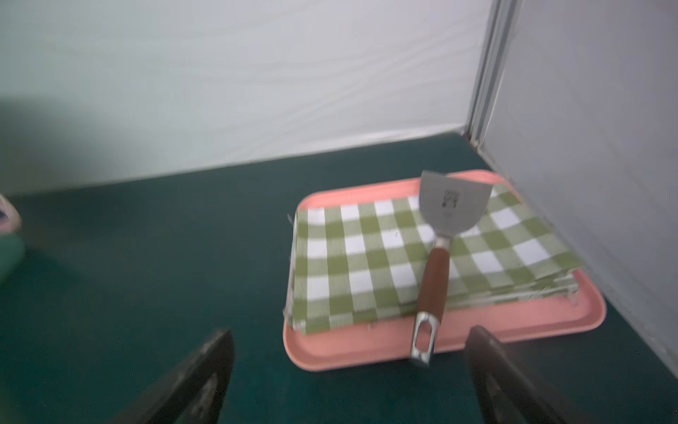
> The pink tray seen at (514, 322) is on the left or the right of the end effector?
Right
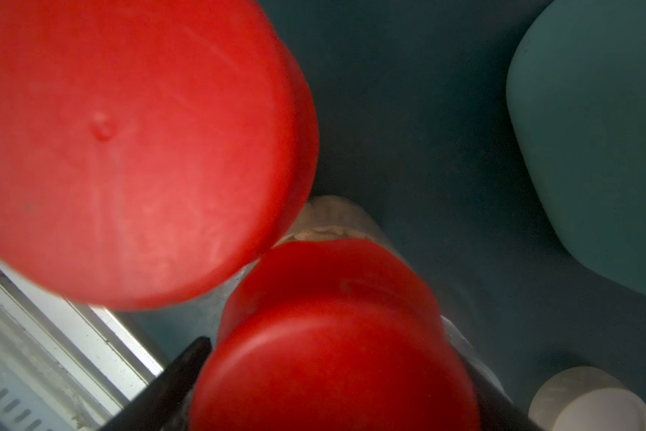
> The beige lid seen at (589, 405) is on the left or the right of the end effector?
Right
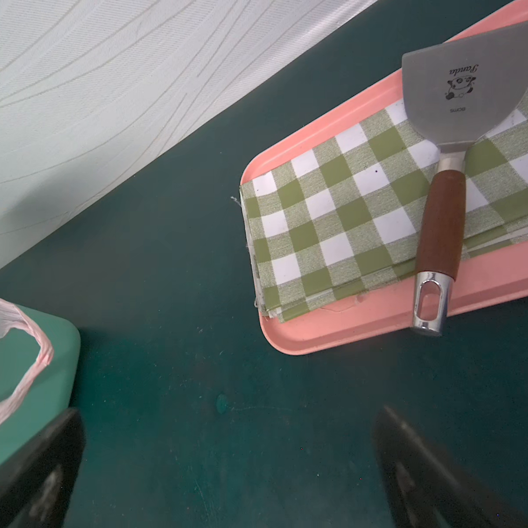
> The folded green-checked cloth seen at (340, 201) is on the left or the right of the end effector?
Right
